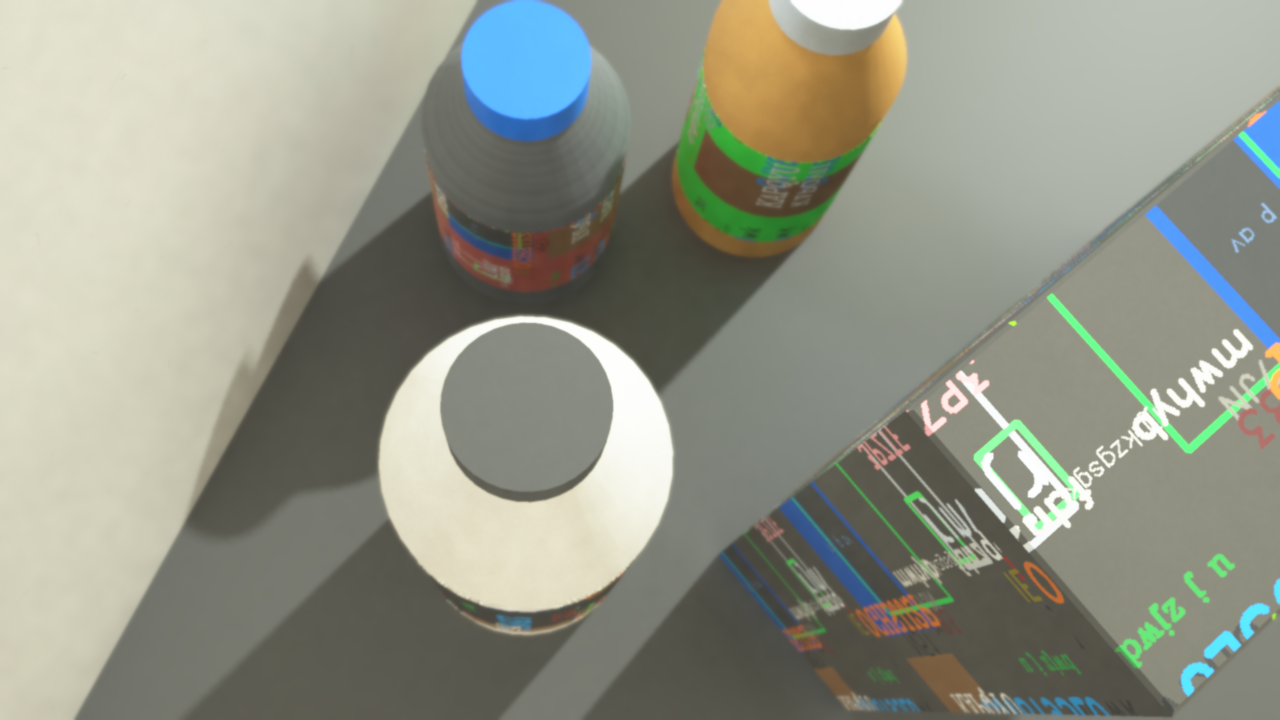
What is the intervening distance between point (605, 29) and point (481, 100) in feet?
0.464

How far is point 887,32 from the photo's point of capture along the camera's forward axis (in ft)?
1.091

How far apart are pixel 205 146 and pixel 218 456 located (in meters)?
0.136

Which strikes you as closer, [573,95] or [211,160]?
[211,160]

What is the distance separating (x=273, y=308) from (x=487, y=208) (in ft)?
0.264

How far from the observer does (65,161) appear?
0.239 metres

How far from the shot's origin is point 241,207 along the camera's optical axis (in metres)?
0.330

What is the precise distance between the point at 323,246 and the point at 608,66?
0.108 m

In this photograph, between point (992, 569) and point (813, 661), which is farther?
point (813, 661)

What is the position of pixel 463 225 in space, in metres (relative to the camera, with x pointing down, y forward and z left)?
(-0.036, 0.370, 0.047)

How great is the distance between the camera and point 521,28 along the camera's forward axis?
1.062 ft

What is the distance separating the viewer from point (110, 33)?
0.766 feet

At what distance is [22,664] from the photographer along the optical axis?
1.078 feet

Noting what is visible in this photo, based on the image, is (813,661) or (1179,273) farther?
(813,661)

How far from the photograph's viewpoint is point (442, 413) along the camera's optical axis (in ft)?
0.779

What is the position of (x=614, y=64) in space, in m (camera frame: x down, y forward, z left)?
(-0.095, 0.447, 0.008)

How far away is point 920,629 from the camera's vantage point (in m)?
0.281
